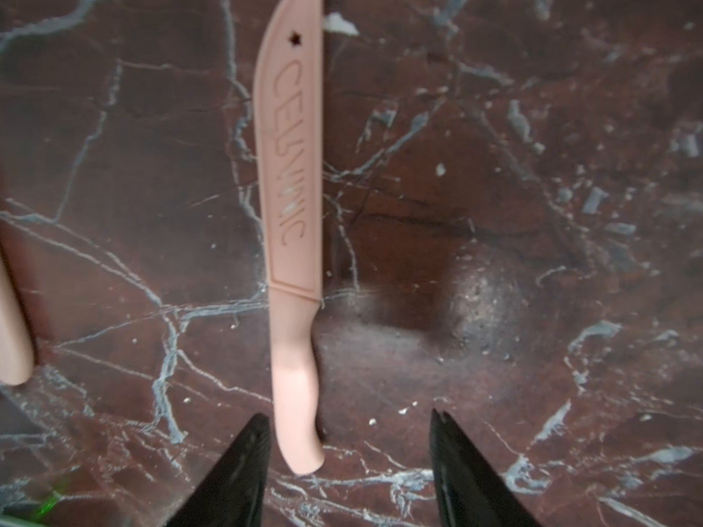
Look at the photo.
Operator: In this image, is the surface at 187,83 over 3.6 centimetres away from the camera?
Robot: yes
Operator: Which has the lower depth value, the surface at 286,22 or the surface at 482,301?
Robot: the surface at 286,22
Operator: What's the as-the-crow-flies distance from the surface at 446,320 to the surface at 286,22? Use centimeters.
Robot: about 9.8 centimetres
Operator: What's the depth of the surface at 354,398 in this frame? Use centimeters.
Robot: about 12.8 centimetres
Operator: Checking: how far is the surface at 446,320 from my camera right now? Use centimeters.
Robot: about 10.8 centimetres
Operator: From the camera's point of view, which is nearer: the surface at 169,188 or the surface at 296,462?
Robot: the surface at 169,188
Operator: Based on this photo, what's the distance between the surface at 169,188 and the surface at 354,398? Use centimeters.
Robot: about 10.6 centimetres
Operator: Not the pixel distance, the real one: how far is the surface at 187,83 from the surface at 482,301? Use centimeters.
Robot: about 11.5 centimetres
